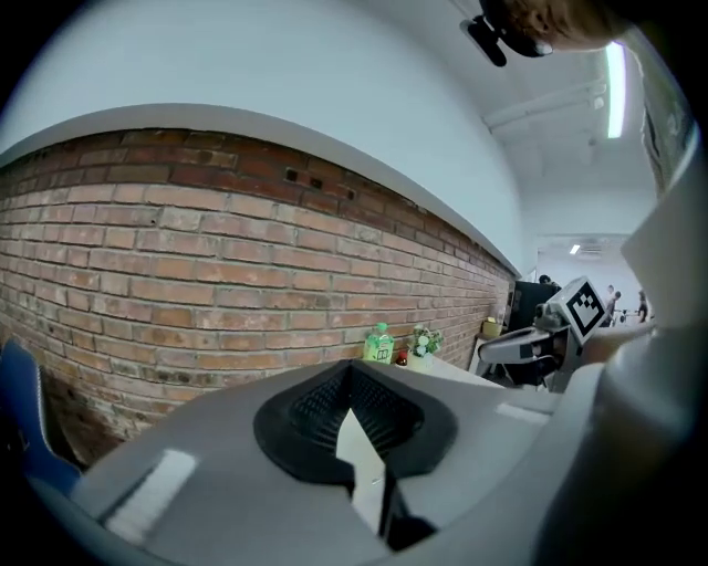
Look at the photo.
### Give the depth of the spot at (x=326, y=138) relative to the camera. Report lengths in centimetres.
About 32.4 centimetres

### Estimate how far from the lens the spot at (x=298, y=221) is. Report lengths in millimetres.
About 438 millimetres

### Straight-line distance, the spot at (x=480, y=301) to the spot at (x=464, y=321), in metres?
About 0.338 metres

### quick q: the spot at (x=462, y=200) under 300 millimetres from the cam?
Nope

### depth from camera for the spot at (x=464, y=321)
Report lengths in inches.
About 40.0 inches

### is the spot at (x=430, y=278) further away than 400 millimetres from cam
Yep

